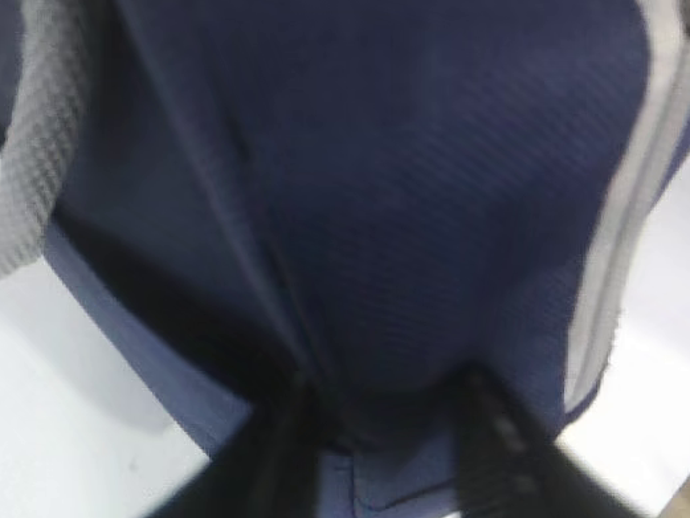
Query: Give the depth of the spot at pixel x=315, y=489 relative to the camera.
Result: Approximately 11 cm.
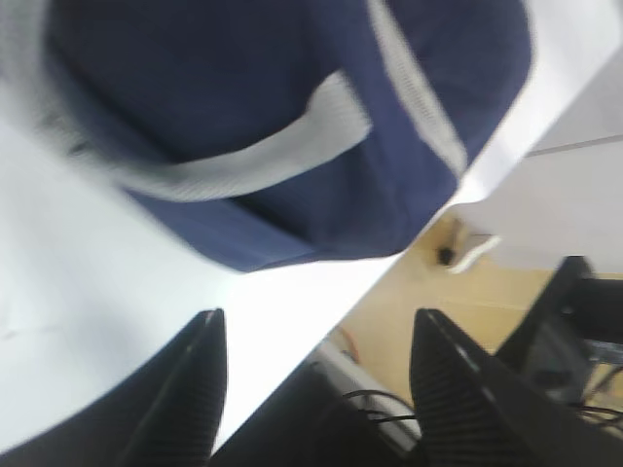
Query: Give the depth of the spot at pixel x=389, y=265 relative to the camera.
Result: Approximately 42 cm.
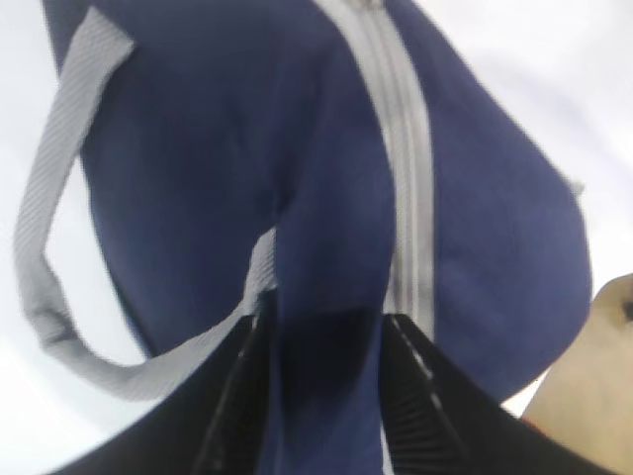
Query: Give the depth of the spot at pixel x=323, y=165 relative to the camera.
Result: Approximately 13 cm.
